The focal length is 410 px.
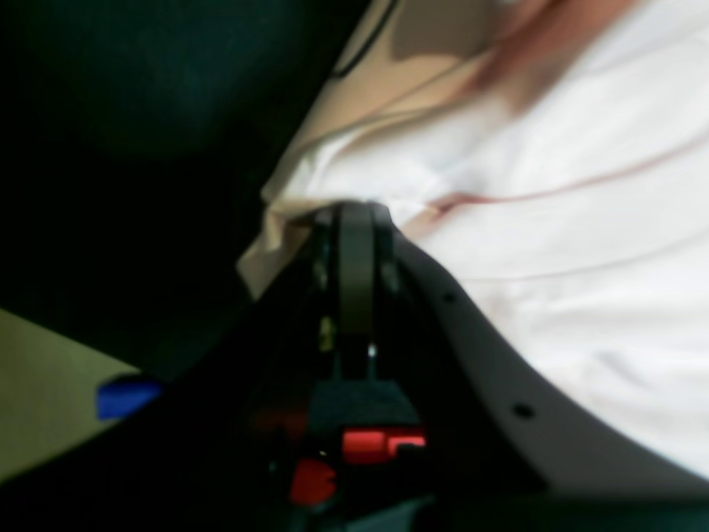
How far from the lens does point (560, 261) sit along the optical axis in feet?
0.428

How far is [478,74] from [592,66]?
0.103 ft

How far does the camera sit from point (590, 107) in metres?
0.115

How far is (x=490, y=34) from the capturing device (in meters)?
0.109

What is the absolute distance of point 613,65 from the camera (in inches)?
4.35

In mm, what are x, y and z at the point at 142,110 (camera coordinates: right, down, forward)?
(-58, -43, 112)

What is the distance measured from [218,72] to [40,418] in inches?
5.28

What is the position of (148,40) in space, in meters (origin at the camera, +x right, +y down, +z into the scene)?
(-0.053, -0.059, 0.106)

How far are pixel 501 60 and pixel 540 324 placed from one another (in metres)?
0.085

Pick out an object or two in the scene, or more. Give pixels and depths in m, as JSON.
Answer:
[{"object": "T-shirt", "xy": [591, 222], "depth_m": 0.131}]

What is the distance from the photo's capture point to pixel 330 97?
0.372 ft

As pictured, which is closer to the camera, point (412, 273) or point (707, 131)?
point (412, 273)

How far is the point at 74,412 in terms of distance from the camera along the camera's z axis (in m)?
0.145

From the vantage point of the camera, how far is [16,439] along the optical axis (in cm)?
14.6

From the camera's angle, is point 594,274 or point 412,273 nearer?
point 412,273

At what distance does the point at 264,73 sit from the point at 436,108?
0.158ft

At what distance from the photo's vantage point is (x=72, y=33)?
104 millimetres
